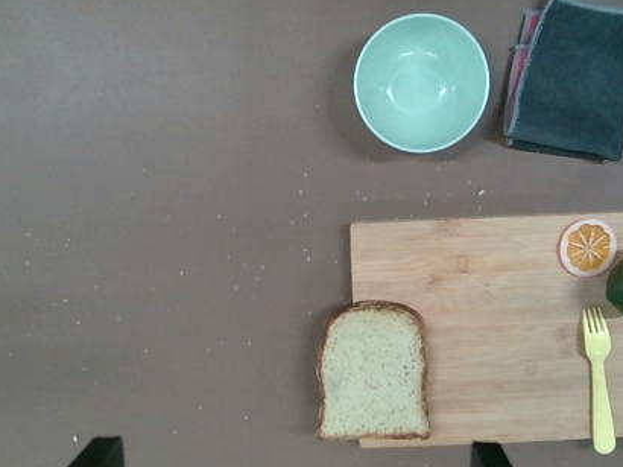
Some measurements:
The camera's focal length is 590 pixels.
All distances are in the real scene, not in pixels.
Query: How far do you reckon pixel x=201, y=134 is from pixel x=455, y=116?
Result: About 246 mm, straight-line.
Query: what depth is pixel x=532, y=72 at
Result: Close to 542 mm.
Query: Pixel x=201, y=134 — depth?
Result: Around 589 mm.
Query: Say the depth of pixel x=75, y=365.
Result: 633 mm or so.
